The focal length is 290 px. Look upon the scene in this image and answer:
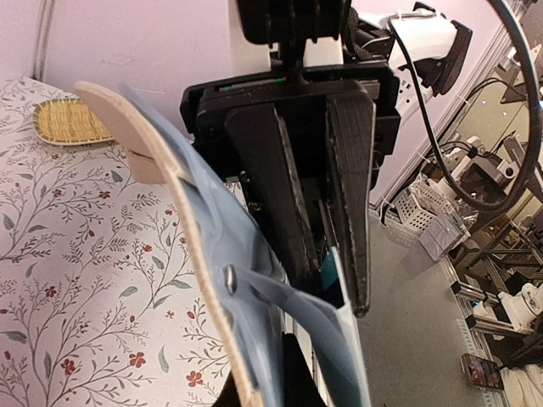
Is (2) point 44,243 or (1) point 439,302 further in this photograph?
(1) point 439,302

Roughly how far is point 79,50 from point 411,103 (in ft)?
2.44

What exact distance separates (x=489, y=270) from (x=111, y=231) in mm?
3630

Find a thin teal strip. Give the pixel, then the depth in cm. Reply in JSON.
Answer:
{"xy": [327, 275], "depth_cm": 8.6}

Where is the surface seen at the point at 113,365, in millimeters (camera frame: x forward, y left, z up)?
(227, 155, -166)

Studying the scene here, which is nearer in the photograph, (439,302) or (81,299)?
(81,299)

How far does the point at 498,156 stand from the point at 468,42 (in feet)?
1.60

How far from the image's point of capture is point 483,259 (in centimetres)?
272.5

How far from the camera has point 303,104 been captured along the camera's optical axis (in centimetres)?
10.8

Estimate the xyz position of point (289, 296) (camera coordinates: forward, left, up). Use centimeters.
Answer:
(8.0, -0.6, -2.8)

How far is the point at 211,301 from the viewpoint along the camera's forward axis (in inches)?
2.49

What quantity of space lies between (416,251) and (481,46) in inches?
22.02

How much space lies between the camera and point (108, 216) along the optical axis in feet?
1.20

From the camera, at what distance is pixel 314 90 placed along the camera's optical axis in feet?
0.36

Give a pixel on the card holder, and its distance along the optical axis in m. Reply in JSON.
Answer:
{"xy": [254, 339], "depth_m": 0.069}

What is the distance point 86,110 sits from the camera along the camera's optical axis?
489 millimetres

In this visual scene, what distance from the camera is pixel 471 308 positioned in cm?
61.3

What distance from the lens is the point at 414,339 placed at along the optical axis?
437 mm

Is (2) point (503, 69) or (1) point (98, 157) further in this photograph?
(2) point (503, 69)
